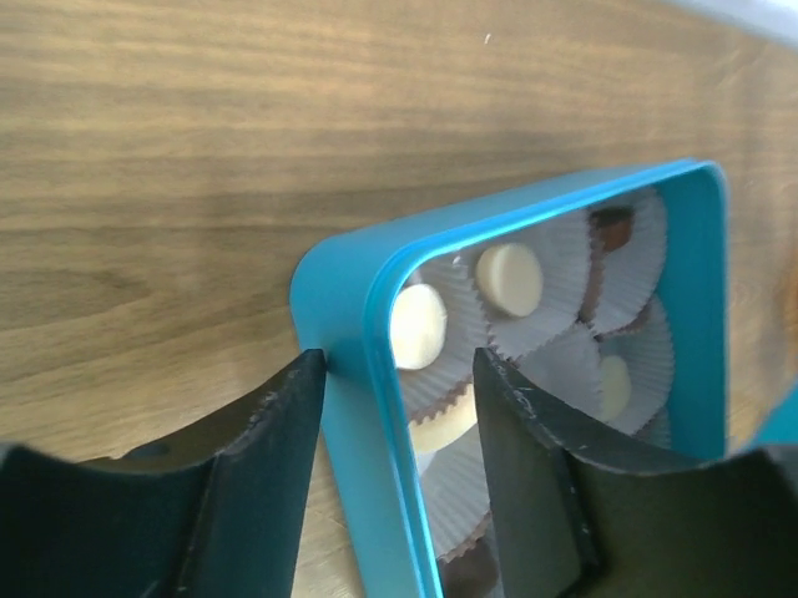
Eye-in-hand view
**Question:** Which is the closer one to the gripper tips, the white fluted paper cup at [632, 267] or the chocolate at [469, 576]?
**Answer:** The chocolate

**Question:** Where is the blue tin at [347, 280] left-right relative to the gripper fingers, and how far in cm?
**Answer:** Left: 1.2 cm

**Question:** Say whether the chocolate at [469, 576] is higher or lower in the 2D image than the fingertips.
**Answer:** Lower

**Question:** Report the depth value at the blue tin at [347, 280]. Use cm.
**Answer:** 12.9 cm

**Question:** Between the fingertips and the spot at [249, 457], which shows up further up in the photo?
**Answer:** The fingertips

